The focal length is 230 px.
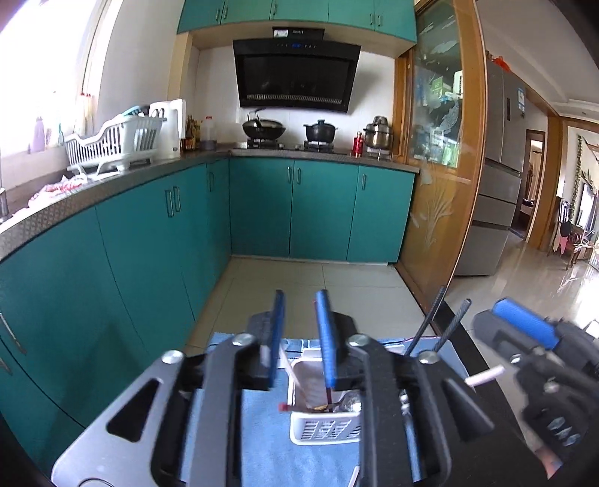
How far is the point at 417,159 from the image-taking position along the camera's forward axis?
145.4 centimetres

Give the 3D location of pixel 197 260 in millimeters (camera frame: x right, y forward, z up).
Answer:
(-494, 1039, -106)

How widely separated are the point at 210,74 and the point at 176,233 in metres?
1.649

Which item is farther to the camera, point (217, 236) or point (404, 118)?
point (404, 118)

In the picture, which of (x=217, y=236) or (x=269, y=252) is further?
(x=269, y=252)

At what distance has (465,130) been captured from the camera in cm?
88.4

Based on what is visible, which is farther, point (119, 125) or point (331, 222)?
point (331, 222)

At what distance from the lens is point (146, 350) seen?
56.8 cm

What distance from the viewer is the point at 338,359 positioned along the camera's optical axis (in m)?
0.071

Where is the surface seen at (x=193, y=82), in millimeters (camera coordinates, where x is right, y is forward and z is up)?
(-930, 1523, 1365)

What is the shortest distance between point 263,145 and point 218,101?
71.1 cm

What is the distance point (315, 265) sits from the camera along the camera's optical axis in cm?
168.8

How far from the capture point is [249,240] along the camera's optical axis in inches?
64.23

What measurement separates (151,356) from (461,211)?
1.498 m

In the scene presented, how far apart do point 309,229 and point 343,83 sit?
1.175 meters

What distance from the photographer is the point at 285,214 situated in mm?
1554

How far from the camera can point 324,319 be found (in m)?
0.093
